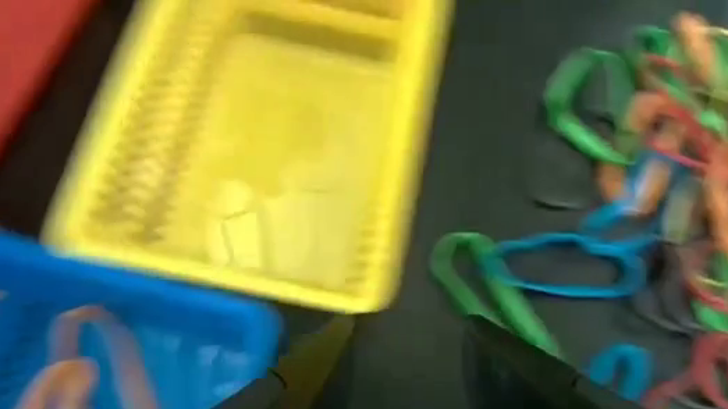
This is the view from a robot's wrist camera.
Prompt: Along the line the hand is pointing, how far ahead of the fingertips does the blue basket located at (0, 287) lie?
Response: Approximately 56 mm.

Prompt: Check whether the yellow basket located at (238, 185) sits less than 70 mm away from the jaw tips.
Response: nope

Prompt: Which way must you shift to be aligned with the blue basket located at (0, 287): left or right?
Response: Looks like left.

